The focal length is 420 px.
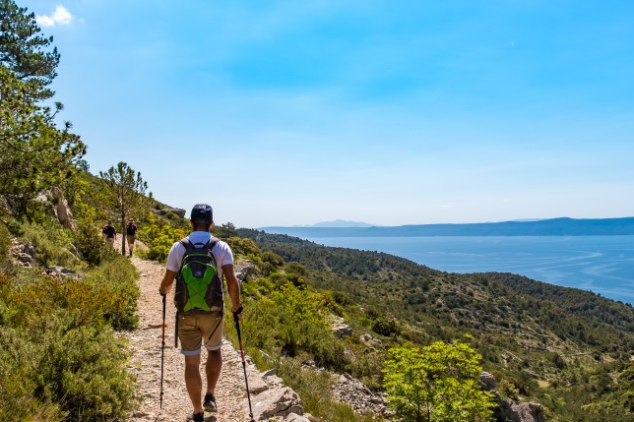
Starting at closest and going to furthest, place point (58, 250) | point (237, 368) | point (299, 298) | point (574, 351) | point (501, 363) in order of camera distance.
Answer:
1. point (237, 368)
2. point (58, 250)
3. point (299, 298)
4. point (501, 363)
5. point (574, 351)

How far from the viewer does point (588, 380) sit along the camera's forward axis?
66.2 metres

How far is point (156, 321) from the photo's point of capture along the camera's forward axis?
9.56m

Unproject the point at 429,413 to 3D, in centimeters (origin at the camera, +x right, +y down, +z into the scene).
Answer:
(312, 571, 1180)

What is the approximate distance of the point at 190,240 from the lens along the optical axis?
482cm

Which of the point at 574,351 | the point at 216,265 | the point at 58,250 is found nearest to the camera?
the point at 216,265

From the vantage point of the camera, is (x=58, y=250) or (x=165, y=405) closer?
(x=165, y=405)

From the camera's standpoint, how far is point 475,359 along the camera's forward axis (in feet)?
42.8

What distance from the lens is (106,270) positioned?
1274 cm

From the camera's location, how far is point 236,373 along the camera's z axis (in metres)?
6.92

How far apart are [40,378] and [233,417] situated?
7.66ft

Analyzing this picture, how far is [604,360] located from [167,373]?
91.5 m

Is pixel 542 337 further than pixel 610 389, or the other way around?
pixel 542 337

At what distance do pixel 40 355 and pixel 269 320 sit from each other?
8864 mm

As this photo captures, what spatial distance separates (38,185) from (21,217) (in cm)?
317

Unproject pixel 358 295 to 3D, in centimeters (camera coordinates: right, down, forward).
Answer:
(595, 1253, 6155)

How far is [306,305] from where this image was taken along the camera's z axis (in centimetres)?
1588

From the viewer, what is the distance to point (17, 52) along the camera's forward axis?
24334 millimetres

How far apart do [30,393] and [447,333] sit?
5924 centimetres

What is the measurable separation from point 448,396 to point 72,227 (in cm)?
1729

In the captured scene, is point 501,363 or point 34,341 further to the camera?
point 501,363

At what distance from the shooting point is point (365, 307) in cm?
4438

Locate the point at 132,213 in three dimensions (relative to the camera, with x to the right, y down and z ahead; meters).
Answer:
(-10.78, 0.23, 23.93)
